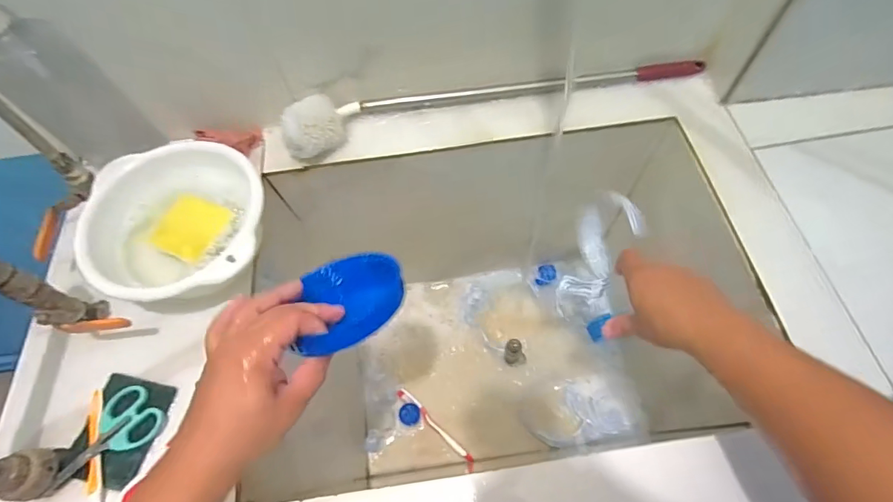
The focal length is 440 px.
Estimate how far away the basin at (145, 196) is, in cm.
52.5
